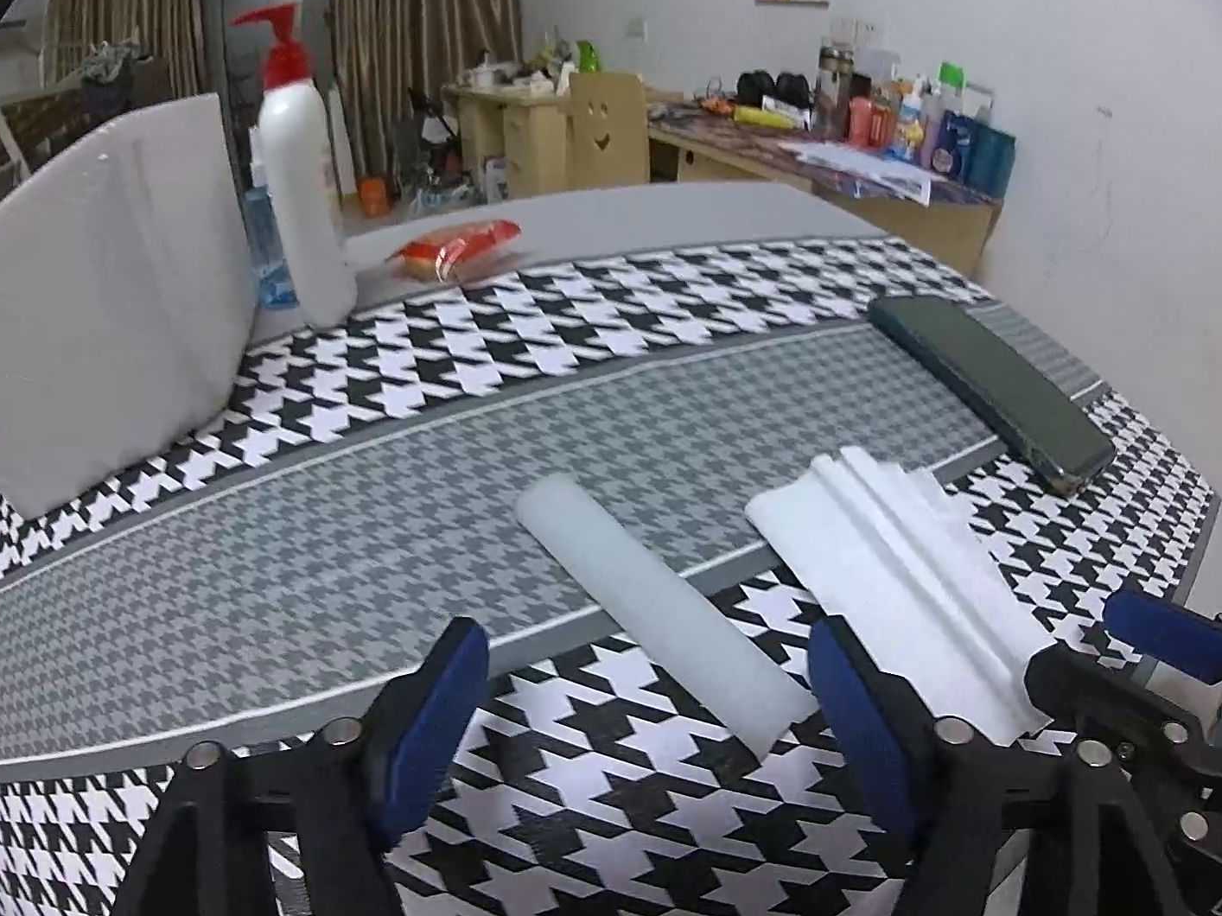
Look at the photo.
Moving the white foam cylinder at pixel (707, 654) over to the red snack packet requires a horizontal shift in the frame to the left.
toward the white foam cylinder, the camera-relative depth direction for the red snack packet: closer
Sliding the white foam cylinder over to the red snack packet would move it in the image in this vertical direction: up.
